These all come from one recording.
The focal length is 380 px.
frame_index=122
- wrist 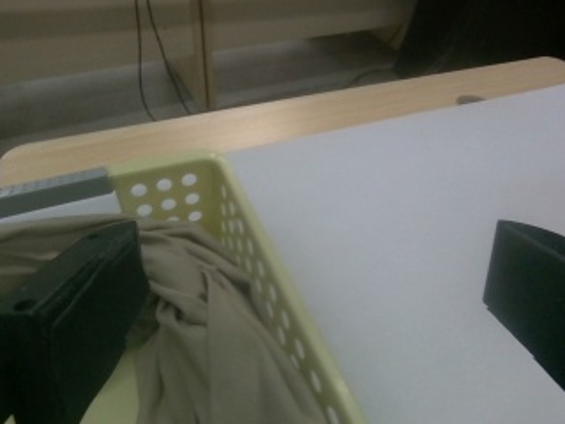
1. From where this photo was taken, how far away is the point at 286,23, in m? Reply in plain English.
Maybe 1.495 m.
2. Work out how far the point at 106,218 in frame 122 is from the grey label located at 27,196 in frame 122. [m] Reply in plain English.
Approximately 0.041 m.
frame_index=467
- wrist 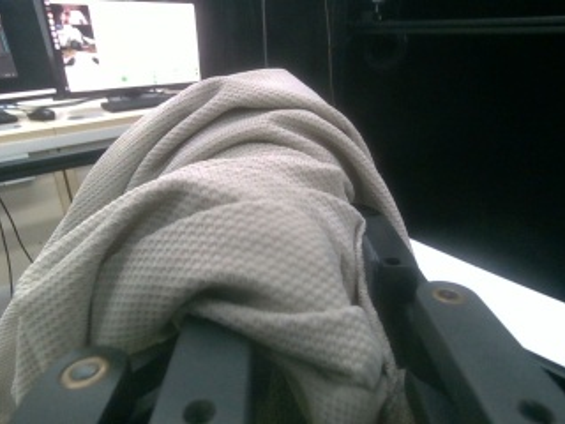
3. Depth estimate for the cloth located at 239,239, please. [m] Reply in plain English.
About 0.066 m from the camera.
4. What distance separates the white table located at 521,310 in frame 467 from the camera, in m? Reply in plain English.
It's 0.507 m away.
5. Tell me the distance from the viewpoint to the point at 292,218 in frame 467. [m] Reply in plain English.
It's roughly 0.069 m from the lens.
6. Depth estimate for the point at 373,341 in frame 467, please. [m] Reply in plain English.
Approximately 0.066 m.
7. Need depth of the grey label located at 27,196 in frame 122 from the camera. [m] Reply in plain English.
Depth: 0.201 m.
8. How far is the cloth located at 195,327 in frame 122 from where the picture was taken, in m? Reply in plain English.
I'd say 0.171 m.
